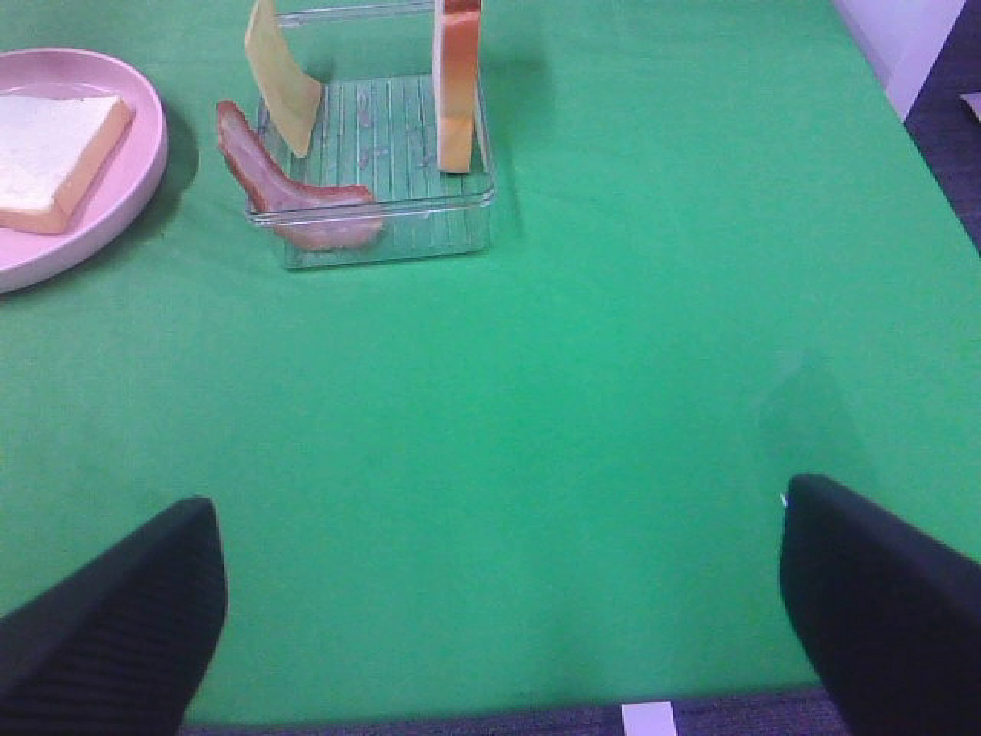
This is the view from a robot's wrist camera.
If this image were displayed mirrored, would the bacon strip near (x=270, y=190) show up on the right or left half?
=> right
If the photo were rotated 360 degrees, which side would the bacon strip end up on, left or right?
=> left
